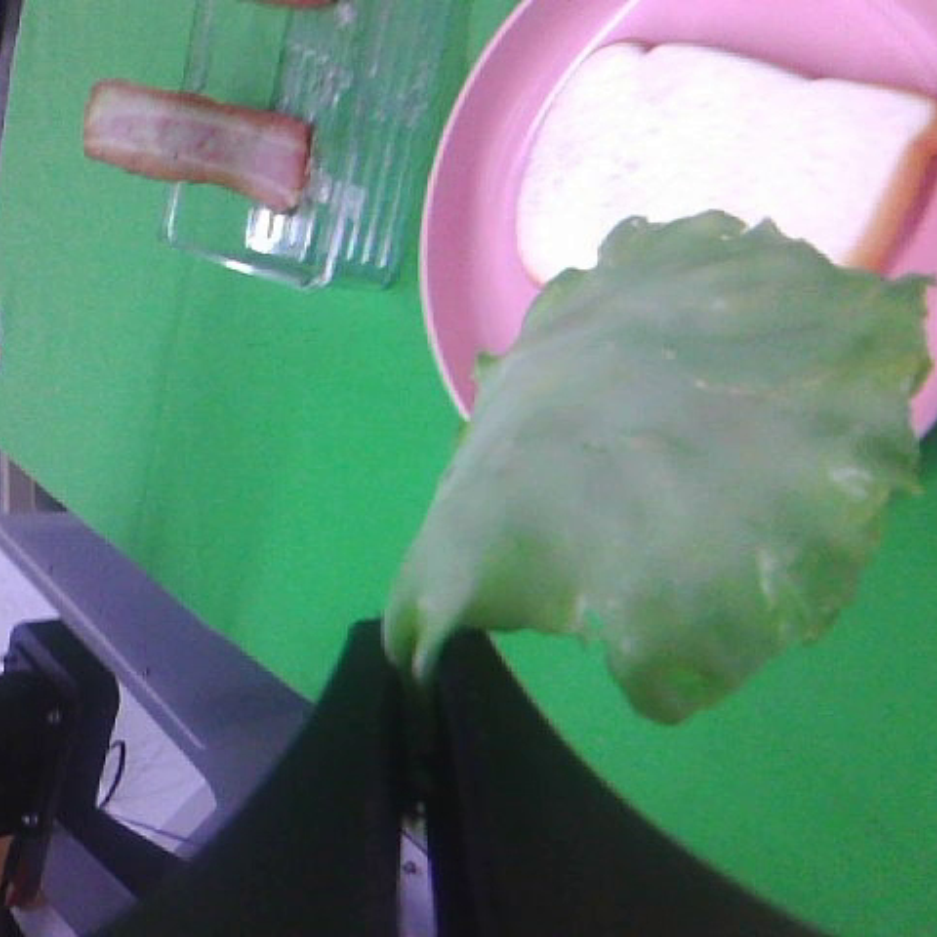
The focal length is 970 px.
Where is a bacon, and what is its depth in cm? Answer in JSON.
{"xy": [151, 131], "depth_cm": 48.2}
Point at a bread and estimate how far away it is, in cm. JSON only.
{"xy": [672, 131], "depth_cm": 32.6}
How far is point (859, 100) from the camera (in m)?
0.288
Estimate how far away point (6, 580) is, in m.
1.339
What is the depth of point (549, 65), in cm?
37.7
